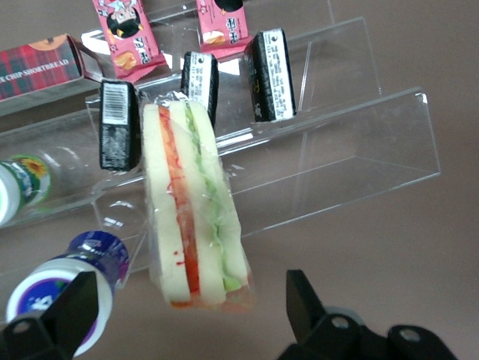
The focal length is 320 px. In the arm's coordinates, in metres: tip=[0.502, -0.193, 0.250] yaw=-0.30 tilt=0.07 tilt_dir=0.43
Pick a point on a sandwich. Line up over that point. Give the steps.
Sandwich: pixel (190, 204)
Going straight down, the gripper lands at: (195, 261)
Gap right in the picture ~ -0.003 m
Gap up in the picture ~ 0.025 m
Picture right, in the arm's axes = (cos(yaw), sin(yaw)) = (cos(-0.30), sin(-0.30)) = (0.955, -0.296)
Picture up, in the arm's axes = (-sin(yaw), cos(yaw)) = (0.296, 0.955)
Move = gap right * picture right + gap up * picture up = -0.003 * (0.955, -0.296) + 0.025 * (0.296, 0.955) = (0.005, 0.025) m
Goal = tip + move = (0.502, -0.193) + (0.005, 0.025) = (0.507, -0.168) m
Distance to move = sqrt(0.005**2 + 0.025**2) = 0.025 m
Lined up already (within 0.02 m)? 0.025 >= 0.02, so no
